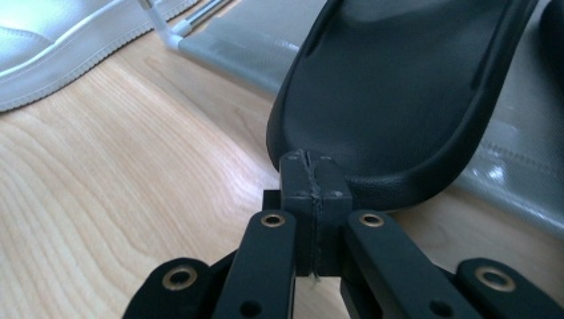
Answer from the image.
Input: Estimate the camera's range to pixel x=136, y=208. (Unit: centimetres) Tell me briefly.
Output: Pixel x=136, y=208 is at a depth of 16.5 cm.
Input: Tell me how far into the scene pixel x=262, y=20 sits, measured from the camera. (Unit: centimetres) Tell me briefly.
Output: Looking through the camera, pixel x=262, y=20 is about 23.4 cm away.
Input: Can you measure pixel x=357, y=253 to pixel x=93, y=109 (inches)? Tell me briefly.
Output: The segment joining pixel x=357, y=253 and pixel x=93, y=109 has a length of 9.3 in.
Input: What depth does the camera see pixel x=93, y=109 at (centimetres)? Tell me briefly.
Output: The estimated depth of pixel x=93, y=109 from the camera is 22.4 cm.
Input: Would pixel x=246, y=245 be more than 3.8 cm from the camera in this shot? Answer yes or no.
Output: yes
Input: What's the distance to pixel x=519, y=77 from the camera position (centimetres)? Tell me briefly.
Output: Along the camera's viewing axis, pixel x=519, y=77 is 15.6 cm out.
